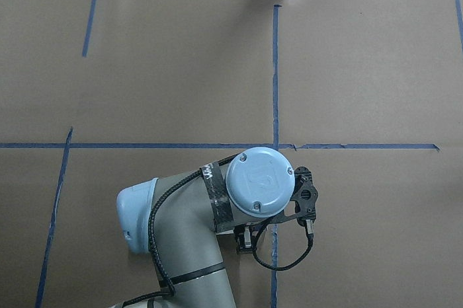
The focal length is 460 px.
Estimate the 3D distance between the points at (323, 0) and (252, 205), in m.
0.70
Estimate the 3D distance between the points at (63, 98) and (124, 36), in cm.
18.6
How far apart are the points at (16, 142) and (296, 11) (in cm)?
63.5
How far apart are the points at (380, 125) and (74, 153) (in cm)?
59.6
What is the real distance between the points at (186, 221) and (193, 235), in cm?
1.7
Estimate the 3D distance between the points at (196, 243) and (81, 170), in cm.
48.3
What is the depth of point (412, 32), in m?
0.99
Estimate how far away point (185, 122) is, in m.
0.91
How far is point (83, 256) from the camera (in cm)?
81.8
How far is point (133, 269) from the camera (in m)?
0.81
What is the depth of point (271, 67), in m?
0.96
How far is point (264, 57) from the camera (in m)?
0.97
